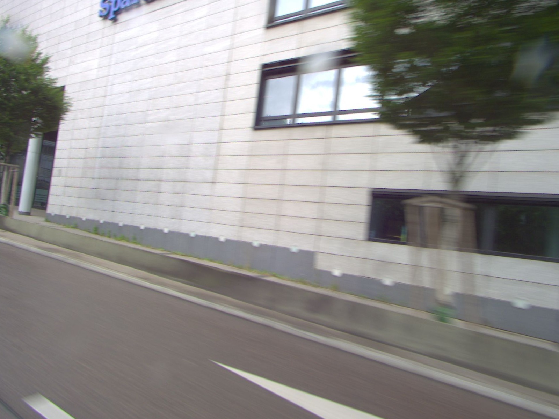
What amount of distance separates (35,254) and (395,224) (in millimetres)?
12665

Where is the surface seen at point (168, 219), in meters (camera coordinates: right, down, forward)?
(-4.61, 0.38, 14.18)

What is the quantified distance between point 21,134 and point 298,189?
11.5 m

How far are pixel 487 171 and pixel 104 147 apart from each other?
1626 cm

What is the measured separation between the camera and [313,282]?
34.8 ft

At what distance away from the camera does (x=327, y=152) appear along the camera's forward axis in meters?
10.9

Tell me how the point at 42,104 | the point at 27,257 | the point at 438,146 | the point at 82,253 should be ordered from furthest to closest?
the point at 42,104 > the point at 82,253 > the point at 27,257 > the point at 438,146

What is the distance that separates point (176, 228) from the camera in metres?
13.9

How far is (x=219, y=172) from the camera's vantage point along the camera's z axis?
42.9 ft

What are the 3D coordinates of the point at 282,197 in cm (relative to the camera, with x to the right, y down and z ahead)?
(11, -39, 1156)

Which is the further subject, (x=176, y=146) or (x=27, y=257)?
(x=176, y=146)

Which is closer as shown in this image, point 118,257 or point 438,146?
point 438,146

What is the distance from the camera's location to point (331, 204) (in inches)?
420

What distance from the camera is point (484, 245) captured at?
27.9 feet

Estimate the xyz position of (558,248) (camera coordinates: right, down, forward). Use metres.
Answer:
(6.68, 0.89, 8.35)

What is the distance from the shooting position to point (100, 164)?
1701cm

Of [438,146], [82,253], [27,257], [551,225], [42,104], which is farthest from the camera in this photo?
[42,104]

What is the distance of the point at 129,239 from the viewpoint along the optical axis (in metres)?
15.2

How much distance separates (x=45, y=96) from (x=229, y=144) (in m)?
7.32

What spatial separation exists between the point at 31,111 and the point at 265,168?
9238 mm

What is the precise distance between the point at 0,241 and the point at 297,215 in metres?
8.28

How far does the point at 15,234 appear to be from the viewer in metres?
10.1

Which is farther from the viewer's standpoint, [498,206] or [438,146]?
[498,206]
